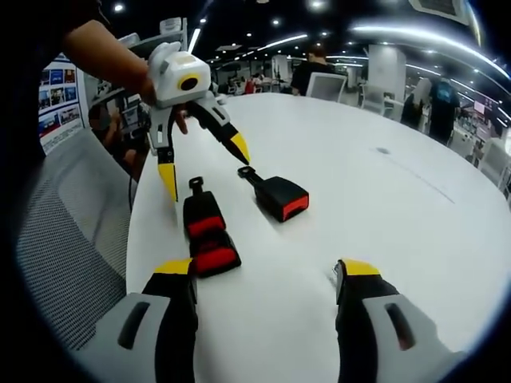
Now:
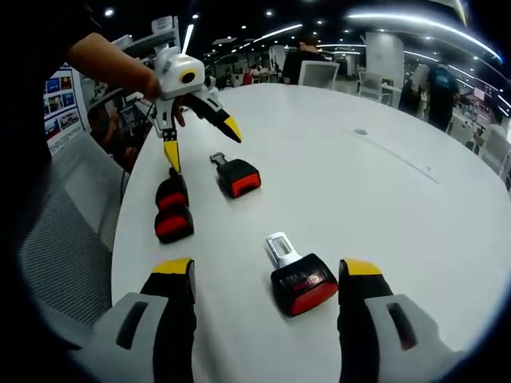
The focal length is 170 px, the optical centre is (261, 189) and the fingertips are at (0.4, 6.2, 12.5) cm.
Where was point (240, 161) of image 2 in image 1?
[281, 179]
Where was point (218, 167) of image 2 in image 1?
[254, 185]
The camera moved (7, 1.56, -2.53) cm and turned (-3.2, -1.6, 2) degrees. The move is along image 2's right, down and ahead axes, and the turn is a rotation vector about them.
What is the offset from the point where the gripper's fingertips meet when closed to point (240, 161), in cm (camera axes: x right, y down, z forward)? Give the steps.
Same point in image 1: (281, 179)
Lens distortion: small
With the camera's turn undone = (281, 179) rotated by (3.2, 1.6, -2) degrees = (285, 169)
Parallax in x = 285 − 240 = 45 px
Pixels from centre = 285 − 261 = 24 px
Depth = (focal length × move right − pixels from centre × move ahead) / parallax = (170 × 7 − 24 × (-2.53)) / 45 = (1190 − (-60.72)) / 45 = 1250.72 / 45 = 27.8 cm
Right of the camera = (x − centre x) × depth / focal length = (240 − 261) × 27.8 / 170 = -3.4 cm
Down from the camera = (y − centre y) × depth / focal length = (161 − 189) × 27.8 / 170 = -4.6 cm
From the fingertips = (right, down, depth) − fingertips = (-3.4, -4.6, 27.8) − (0.4, 6.2, 12.5) = (-3.8, -10.8, 15.3) cm
Would the fingertips close on that exact spot? no
